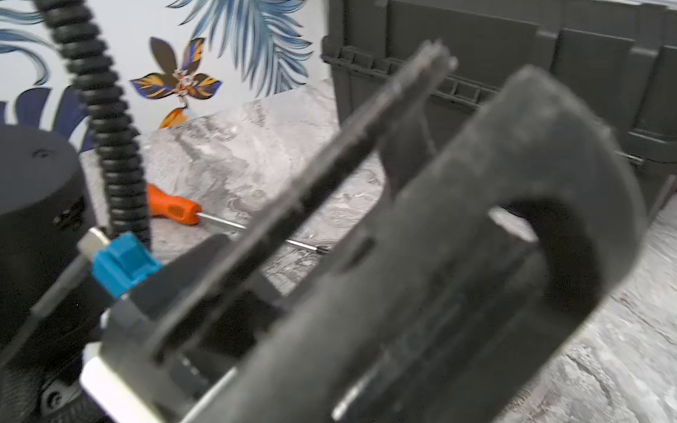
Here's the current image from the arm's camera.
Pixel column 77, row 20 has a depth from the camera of 0.103 metres.
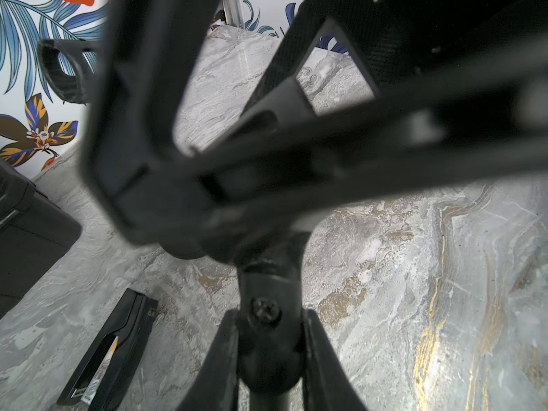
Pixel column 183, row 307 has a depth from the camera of 0.278 metres.
